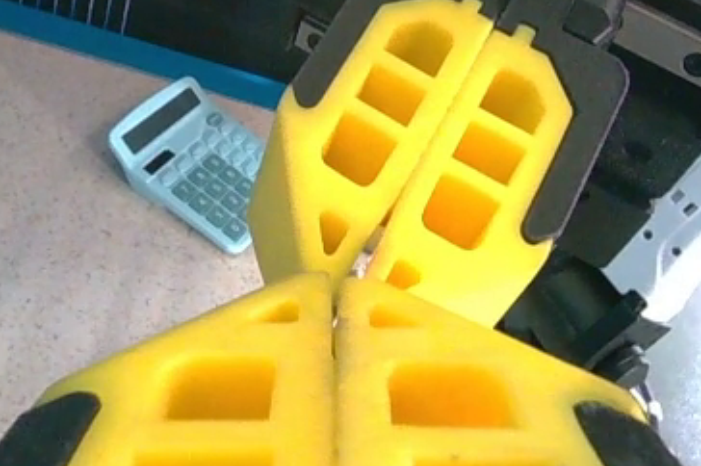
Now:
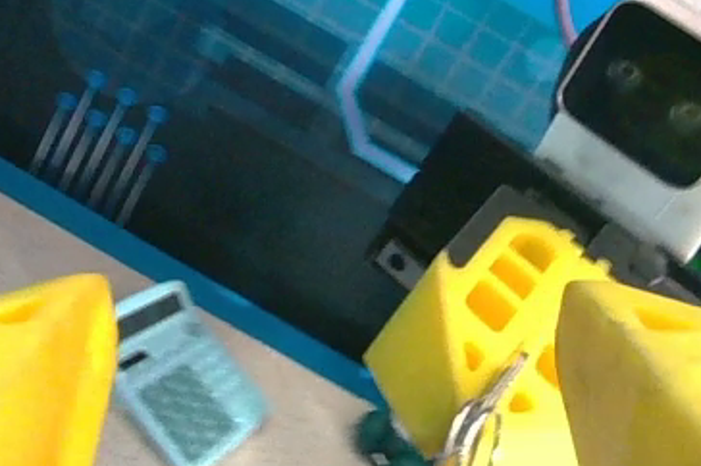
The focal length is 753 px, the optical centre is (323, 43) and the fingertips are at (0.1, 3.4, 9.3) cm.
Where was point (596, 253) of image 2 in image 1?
[511, 23]
